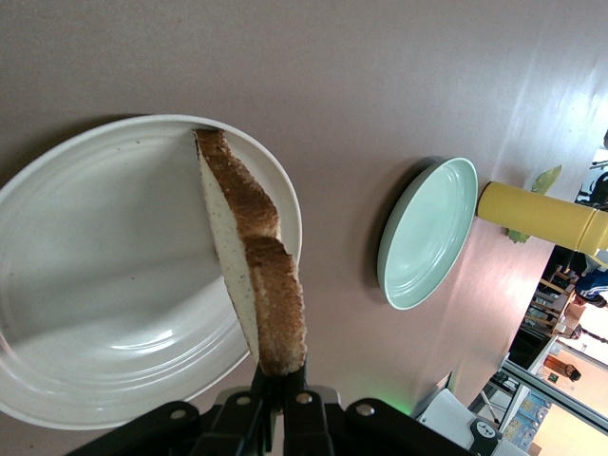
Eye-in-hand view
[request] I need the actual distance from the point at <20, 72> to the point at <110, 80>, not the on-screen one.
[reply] 1.4 in.
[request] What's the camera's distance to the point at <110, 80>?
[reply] 7.2 in.
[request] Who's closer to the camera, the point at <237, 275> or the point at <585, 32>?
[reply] The point at <237, 275>.
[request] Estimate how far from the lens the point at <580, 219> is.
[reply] 19.1 in.
